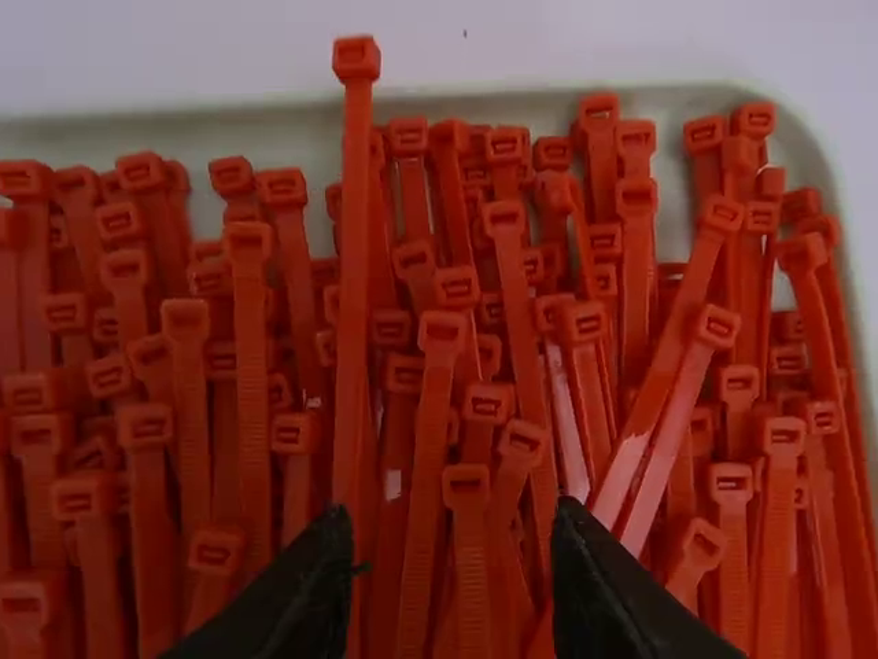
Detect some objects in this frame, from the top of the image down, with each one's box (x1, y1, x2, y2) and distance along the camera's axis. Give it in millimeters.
red cable tie: [573, 93, 620, 224]; 131 mm
red cable tie: [117, 151, 188, 297]; 120 mm
red cable tie: [0, 161, 55, 371]; 116 mm
red cable tie: [52, 166, 103, 299]; 120 mm
red cable tie: [615, 177, 657, 384]; 123 mm
red cable tie: [593, 196, 744, 529]; 123 mm
red cable tie: [224, 222, 273, 574]; 107 mm
red cable tie: [100, 248, 152, 347]; 115 mm
red cable tie: [161, 299, 211, 546]; 106 mm
red cable tie: [619, 303, 741, 556]; 115 mm
red cable tie: [396, 310, 468, 658]; 108 mm
red cable tie: [717, 364, 761, 461]; 123 mm
red cable tie: [117, 402, 181, 656]; 102 mm
red cable tie: [10, 413, 75, 568]; 103 mm
red cable tie: [752, 416, 805, 656]; 118 mm
red cable tie: [708, 463, 753, 654]; 119 mm
red cable tie: [442, 464, 491, 659]; 106 mm
red cable tie: [51, 472, 128, 659]; 99 mm
red cable tie: [664, 518, 726, 615]; 114 mm
red cable tie: [184, 526, 246, 634]; 103 mm

